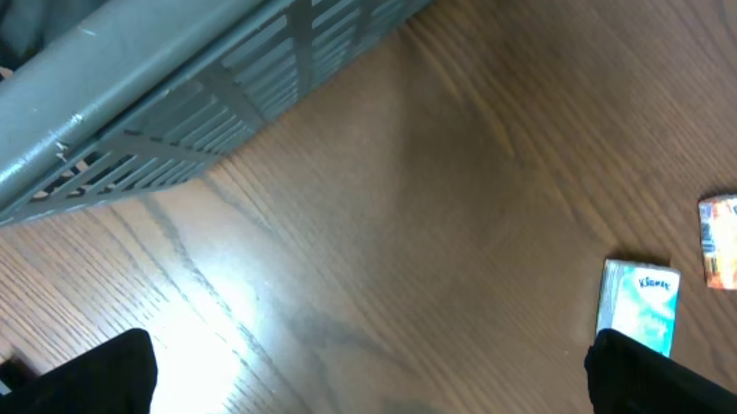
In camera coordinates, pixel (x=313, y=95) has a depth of 35.3 cm.
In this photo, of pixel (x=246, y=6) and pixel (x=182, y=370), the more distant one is pixel (x=182, y=370).
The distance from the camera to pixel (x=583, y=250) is 37.4 cm.
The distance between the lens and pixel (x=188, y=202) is 34.5 cm.
